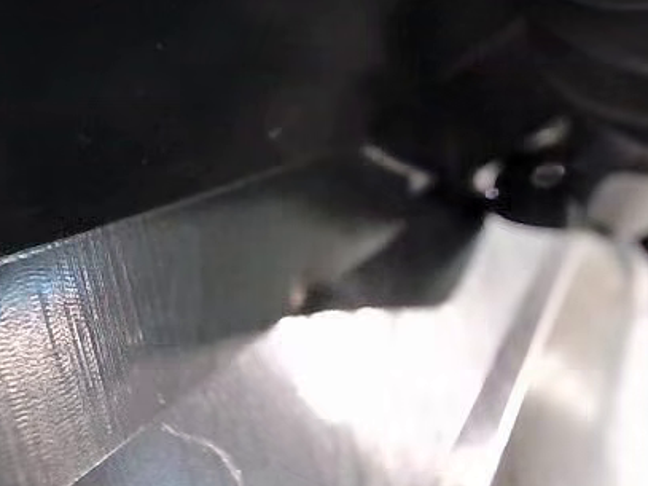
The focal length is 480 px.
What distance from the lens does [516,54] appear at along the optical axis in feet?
0.33

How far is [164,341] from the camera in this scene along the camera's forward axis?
0.08 metres

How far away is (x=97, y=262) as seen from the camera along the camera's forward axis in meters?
0.08

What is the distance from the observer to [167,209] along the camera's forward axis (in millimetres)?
83

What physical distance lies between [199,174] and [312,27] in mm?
30

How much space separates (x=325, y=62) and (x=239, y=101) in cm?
1.6

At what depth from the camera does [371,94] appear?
96 millimetres

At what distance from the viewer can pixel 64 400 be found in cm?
6.1

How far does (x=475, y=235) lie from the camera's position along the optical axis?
0.475ft

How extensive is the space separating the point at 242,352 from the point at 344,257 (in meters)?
0.03

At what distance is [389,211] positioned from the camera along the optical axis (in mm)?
119

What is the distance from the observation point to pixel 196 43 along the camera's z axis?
6.5 cm

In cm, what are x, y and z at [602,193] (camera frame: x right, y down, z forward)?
(6.4, -1.1, 11.5)

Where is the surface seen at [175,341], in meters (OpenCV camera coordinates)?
(-0.025, 0.017, 0.081)

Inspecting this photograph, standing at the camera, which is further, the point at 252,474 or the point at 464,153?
the point at 464,153

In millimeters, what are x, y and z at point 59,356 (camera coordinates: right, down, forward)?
(-36, 15, 63)

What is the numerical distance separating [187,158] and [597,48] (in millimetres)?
63

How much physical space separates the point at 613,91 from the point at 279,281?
0.06 metres

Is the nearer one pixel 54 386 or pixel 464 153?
pixel 54 386

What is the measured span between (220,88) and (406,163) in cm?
5.9

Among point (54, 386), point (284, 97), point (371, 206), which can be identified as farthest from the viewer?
point (371, 206)

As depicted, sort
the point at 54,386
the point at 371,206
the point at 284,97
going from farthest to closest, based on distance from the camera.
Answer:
the point at 371,206 → the point at 284,97 → the point at 54,386
